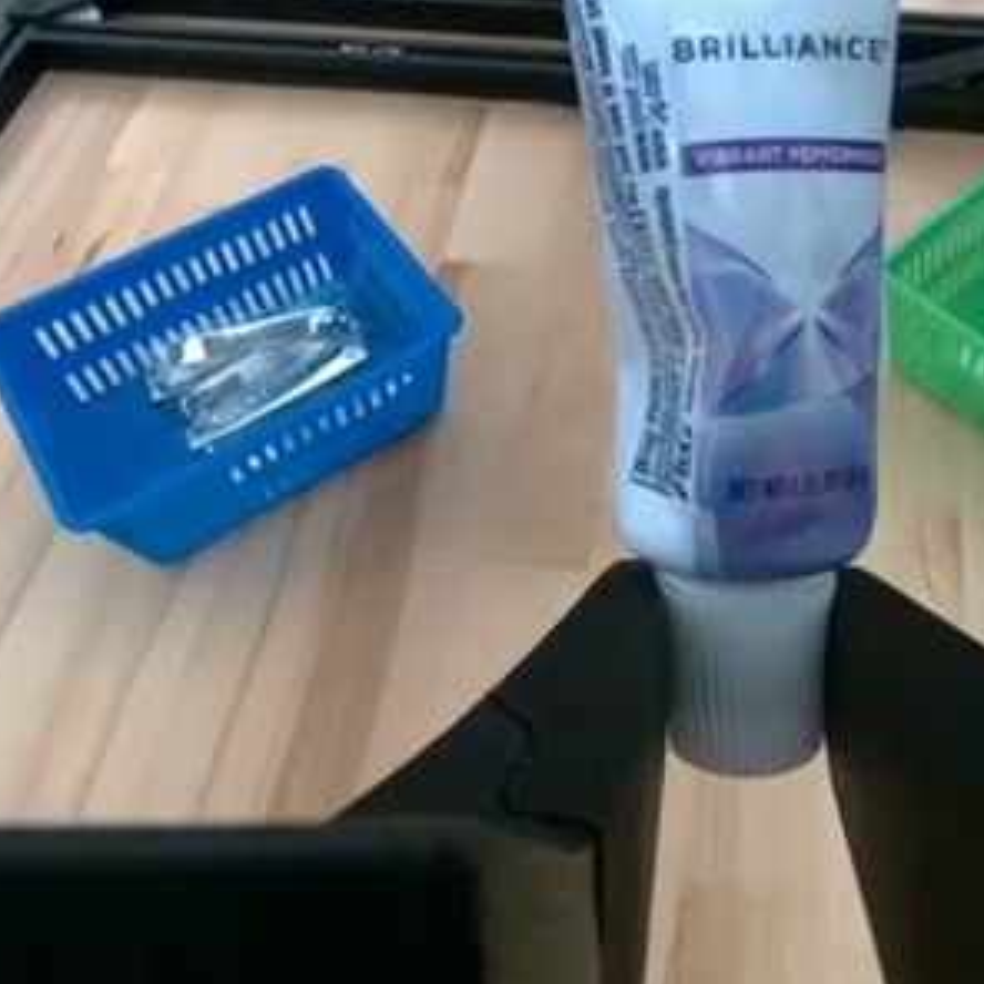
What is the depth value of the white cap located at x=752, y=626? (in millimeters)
95 millimeters.
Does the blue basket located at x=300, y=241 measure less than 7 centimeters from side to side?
Nope.
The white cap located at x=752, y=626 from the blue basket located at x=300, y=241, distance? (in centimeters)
41.0 centimeters.
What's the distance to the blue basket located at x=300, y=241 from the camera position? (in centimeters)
46.0 centimeters.
